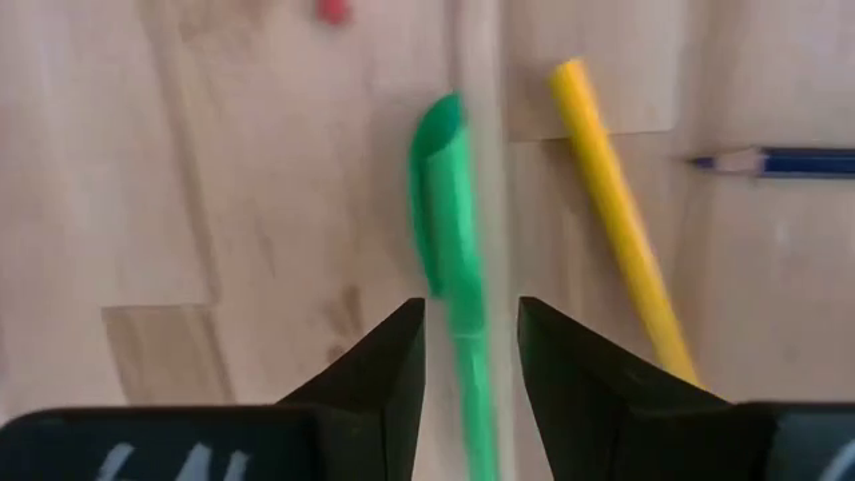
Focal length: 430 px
<question>Gripper needs to face the green pen at pixel (452, 229). What's the shift across and up/down? Use mm. Just the number. Count right and up as positive.</question>
<answer>[-6, +18]</answer>
<question>In the direction the fingers point, how far is the green pen at pixel (452, 229) ahead of the jaws? Use mm. Just the number.</question>
<answer>12</answer>
